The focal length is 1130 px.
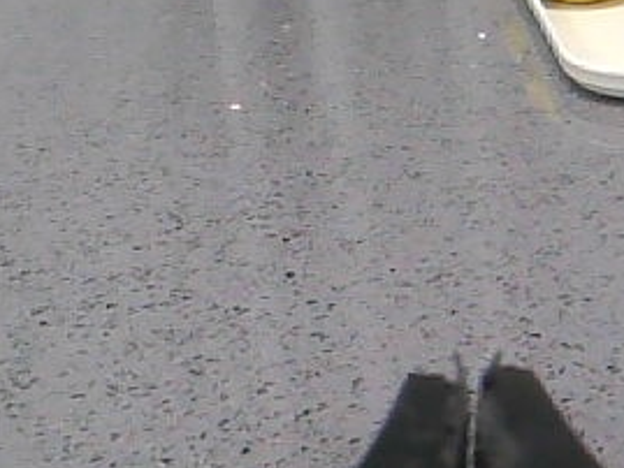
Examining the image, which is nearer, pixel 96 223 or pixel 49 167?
pixel 96 223

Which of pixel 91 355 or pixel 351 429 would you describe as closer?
pixel 351 429

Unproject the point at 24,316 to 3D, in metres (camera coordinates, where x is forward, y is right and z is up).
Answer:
(0.323, -0.077, -0.022)

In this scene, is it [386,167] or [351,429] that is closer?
[351,429]

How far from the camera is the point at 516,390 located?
0.112 metres

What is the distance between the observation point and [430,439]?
105mm

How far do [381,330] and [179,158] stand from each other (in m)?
0.148

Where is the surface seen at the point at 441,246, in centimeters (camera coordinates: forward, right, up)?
(32.6, 3.7, -0.4)

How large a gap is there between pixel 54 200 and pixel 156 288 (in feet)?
0.272

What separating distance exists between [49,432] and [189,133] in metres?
0.182

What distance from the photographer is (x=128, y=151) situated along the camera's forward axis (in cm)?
42.4

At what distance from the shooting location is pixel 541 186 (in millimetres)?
354

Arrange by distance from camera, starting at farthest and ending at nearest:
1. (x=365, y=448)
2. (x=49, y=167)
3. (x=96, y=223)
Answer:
(x=49, y=167) → (x=96, y=223) → (x=365, y=448)

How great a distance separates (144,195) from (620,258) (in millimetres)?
162

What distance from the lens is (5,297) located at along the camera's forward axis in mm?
334

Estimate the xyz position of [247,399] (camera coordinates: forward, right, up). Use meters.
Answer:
(0.272, -0.015, -0.038)

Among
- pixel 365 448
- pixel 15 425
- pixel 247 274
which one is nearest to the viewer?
pixel 365 448

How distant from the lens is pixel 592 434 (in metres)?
0.241

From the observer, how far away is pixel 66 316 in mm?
320

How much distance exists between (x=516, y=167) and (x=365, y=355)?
0.115m

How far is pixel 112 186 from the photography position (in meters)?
0.397

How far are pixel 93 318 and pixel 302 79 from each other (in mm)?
189

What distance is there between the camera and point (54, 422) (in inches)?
10.84
